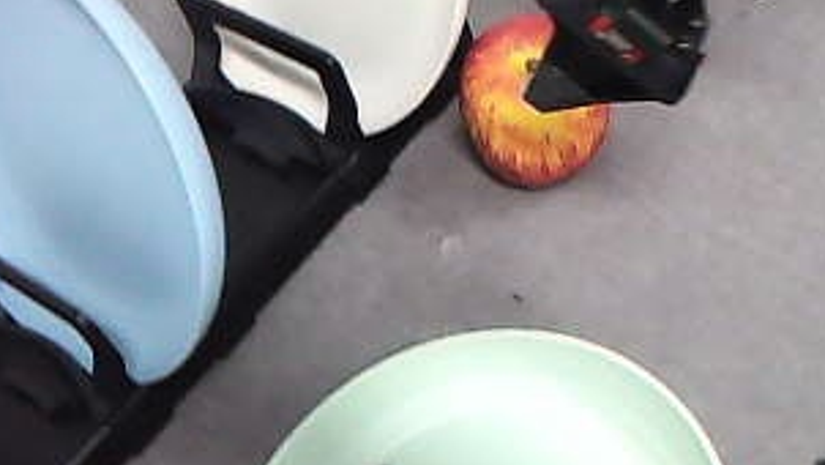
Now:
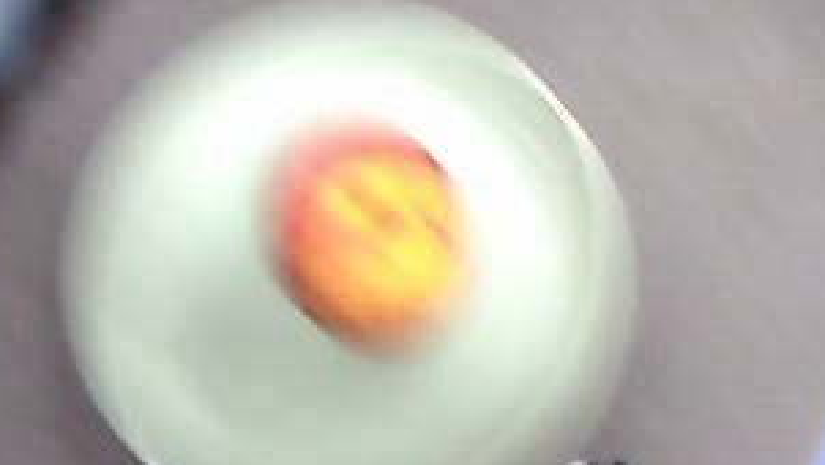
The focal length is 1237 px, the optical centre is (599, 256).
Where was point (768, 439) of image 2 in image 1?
out of view
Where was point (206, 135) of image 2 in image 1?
[343, 430]
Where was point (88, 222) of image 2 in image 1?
out of view
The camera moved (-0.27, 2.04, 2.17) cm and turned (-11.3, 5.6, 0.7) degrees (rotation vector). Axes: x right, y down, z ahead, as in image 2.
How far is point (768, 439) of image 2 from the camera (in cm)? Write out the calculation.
Match in image 1: out of view, so can't triangulate
Estimated depth ≈ 45.1 cm
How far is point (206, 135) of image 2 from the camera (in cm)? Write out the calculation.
Match in image 1: (343, 430)
Lens distortion: small
With the camera's turn undone = (343, 430) rotated by (11.3, -5.6, -0.7) degrees = (217, 190)
Parallax in y = 190 − 135 = 55 px
Pixels from centre = 190 − 256 = -66 px
Depth = (focal length × move down − pixels from centre × move ahead) / parallax = (1237 × 2.04 − (-66) × 2.17) / 55 = (2523.48 − (-143.22)) / 55 = 2666.7 / 55 = 48.5 cm
